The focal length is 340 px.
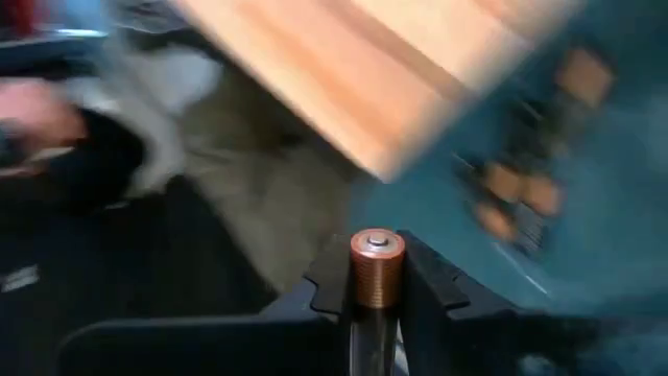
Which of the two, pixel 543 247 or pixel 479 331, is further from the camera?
pixel 543 247

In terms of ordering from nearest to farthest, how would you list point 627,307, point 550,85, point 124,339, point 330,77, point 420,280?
1. point 124,339
2. point 420,280
3. point 550,85
4. point 627,307
5. point 330,77

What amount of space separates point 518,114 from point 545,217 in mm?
62

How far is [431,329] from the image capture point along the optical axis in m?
0.066

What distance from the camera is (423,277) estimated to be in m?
0.073

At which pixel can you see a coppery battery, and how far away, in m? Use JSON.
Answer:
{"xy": [377, 273], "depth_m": 0.087}

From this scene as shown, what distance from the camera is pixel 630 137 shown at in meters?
0.150

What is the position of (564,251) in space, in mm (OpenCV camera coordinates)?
(128, 36, 192)

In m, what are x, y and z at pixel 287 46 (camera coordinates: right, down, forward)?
(-0.039, -0.105, 0.251)

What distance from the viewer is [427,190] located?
23.2cm

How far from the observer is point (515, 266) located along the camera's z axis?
21.6 cm

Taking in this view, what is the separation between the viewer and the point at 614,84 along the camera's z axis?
0.146 meters

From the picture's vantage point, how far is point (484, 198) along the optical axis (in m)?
0.208

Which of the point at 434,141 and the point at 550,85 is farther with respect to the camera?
the point at 434,141

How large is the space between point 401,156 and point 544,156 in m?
0.086

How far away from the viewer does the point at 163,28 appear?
0.286m

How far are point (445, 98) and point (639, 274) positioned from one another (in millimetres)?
136

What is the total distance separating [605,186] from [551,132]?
37mm
